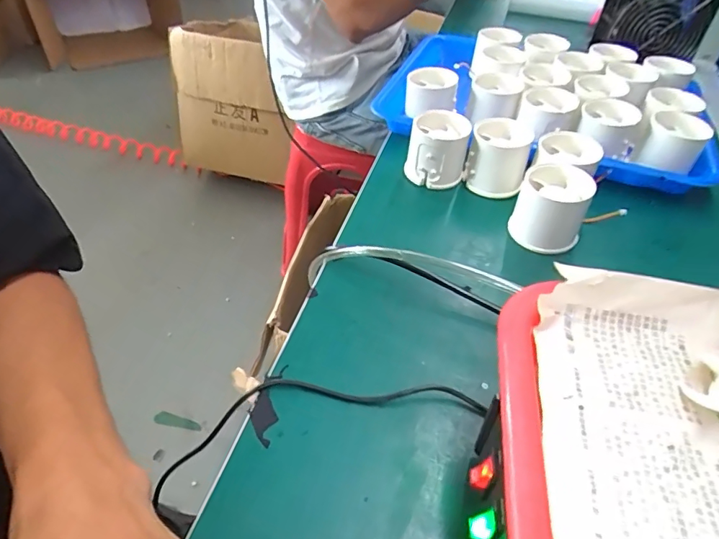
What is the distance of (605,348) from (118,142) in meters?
1.930

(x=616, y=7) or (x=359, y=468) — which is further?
(x=616, y=7)

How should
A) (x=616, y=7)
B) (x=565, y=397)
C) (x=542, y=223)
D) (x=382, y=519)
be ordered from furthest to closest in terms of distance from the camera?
(x=616, y=7), (x=542, y=223), (x=382, y=519), (x=565, y=397)

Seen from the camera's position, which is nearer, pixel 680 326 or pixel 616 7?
pixel 680 326

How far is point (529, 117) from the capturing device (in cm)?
44.9

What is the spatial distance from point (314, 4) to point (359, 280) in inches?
28.03

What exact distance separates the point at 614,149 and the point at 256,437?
415 millimetres

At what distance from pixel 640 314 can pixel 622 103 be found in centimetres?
33.0

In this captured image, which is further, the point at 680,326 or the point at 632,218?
the point at 632,218

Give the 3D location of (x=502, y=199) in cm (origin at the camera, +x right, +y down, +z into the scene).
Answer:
(13.0, -6.4, 43.5)

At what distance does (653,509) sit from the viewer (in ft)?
0.548

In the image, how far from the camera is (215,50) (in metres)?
1.356

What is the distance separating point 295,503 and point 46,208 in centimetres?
24.2

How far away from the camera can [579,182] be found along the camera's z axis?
37.6cm

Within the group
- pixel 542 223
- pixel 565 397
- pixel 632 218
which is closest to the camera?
pixel 565 397

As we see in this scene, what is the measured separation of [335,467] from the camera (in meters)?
0.263

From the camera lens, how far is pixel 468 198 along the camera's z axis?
0.446 metres

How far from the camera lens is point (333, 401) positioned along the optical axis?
0.952 ft

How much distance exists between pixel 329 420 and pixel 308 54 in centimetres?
79.8

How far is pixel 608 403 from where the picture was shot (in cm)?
19.6

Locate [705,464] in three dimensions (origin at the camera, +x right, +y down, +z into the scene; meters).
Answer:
(0.131, 0.073, 0.180)

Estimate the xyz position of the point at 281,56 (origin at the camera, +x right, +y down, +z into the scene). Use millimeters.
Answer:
(-154, -420, 942)

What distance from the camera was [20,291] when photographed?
300mm
